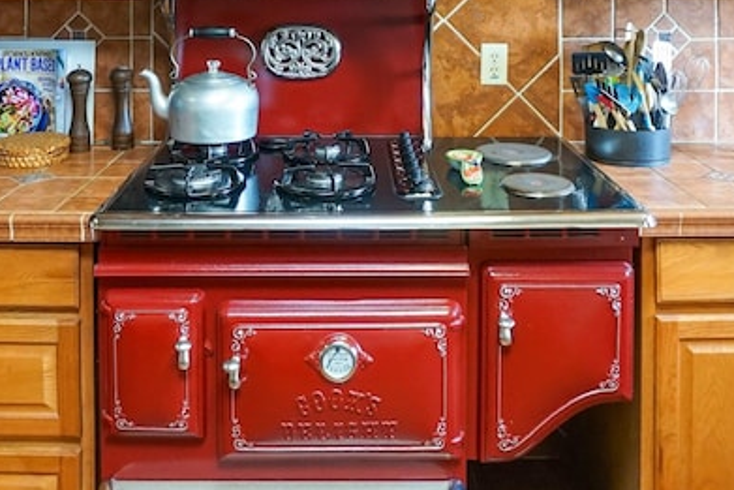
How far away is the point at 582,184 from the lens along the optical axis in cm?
222

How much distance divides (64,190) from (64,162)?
302 mm

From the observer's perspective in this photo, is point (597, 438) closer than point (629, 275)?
No

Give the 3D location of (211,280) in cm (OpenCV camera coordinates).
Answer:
(-27, 6, 202)

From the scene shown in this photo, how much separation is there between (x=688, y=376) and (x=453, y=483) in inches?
18.7

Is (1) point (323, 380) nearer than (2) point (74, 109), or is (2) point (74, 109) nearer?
(1) point (323, 380)

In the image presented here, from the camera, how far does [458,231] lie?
80.1 inches

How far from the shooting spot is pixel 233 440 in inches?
79.8

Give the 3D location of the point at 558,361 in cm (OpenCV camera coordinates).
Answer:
(34, 21, 205)

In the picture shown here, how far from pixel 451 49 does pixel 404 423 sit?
1047 mm

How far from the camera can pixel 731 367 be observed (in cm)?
209

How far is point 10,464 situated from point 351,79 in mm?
1132

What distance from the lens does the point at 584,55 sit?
2.51 metres

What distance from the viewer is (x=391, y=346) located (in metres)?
2.00

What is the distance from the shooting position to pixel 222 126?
7.60ft

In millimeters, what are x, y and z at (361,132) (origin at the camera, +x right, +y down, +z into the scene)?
(-13, -261, 2690)

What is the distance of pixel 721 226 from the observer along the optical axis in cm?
203

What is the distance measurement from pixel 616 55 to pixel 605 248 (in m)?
0.55

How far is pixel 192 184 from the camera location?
6.86 feet

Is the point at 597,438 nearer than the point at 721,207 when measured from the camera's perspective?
No

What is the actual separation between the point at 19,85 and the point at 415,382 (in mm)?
1273
